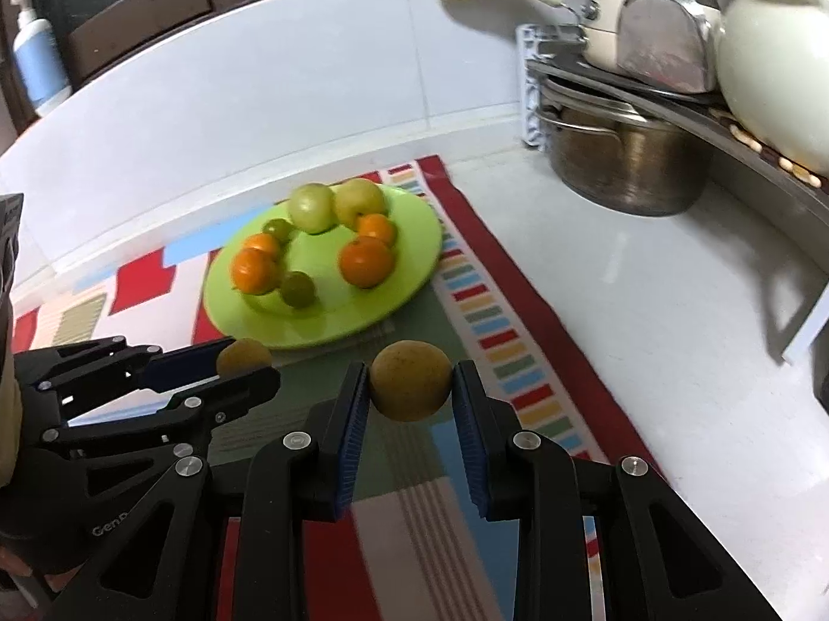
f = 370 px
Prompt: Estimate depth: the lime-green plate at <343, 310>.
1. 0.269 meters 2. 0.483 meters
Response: 1

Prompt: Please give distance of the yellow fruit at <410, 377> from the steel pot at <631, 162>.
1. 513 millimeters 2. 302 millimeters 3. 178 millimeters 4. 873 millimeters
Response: 2

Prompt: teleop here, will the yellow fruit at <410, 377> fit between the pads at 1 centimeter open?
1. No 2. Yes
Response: 1

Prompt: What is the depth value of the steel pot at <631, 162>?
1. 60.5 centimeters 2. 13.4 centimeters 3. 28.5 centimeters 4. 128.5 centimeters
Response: 3

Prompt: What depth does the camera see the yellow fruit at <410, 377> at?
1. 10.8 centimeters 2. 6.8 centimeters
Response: 1

